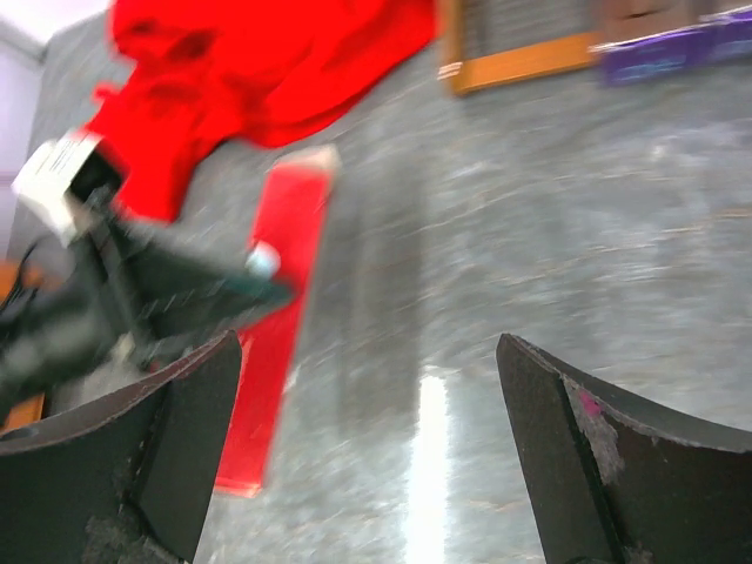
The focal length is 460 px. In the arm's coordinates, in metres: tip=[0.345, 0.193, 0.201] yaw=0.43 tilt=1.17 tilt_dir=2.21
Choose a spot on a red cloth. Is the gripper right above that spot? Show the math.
Red cloth: at (267, 71)
Where the gripper would land: (489, 374)
Offset right in the image ≈ -0.168 m
Offset up in the image ≈ 0.271 m
Image right, in the arm's axes = (cos(yaw), sin(yaw)) = (cos(0.43), sin(0.43)) = (0.909, 0.417)
Image up, in the arm's axes = (-sin(yaw), cos(yaw)) = (-0.417, 0.909)
Move = offset right × image right + offset up × image up = -0.168 × (0.909, 0.417) + 0.271 × (-0.417, 0.909) = (-0.266, 0.176) m
New position = tip + move = (0.345, 0.193) + (-0.266, 0.176) = (0.079, 0.369) m
Length of the move = √((-0.266)² + 0.176²) = 0.319 m
Lined up (within 0.02 m)? 0.319 ≥ 0.02, so no
